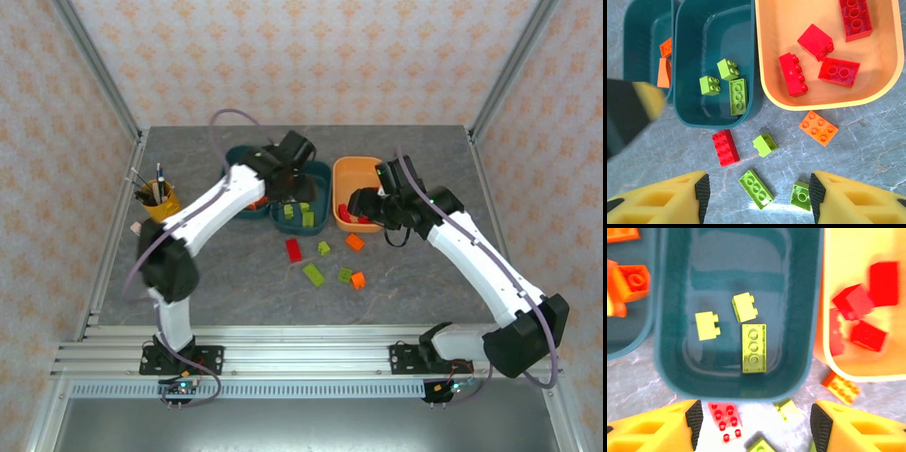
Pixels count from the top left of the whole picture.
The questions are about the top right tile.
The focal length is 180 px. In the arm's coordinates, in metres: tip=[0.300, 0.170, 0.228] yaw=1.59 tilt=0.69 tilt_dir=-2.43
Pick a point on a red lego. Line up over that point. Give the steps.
Red lego: at (726, 147)
Spot straight below the gripper: (820, 141)
Error right in the image ≈ -0.166 m
Error up in the image ≈ -0.019 m
Image right, in the arm's axes = (cos(yaw), sin(yaw)) = (cos(1.59), sin(1.59)) = (-0.019, 1.000)
Image up, in the arm's axes = (-sin(yaw), cos(yaw)) = (-1.000, -0.019)
Move = error right × image right + error up × image up = -0.166 × (-0.019, 1.000) + (-0.019) × (-1.000, -0.019) = (0.022, -0.166) m
New position = tip + move = (0.300, 0.170) + (0.022, -0.166) = (0.322, 0.004) m
Length of the move = √(0.022² + (-0.166)²) = 0.167 m
Lined up before the move (within 0.02 m)? 0.167 ≥ 0.02, so no
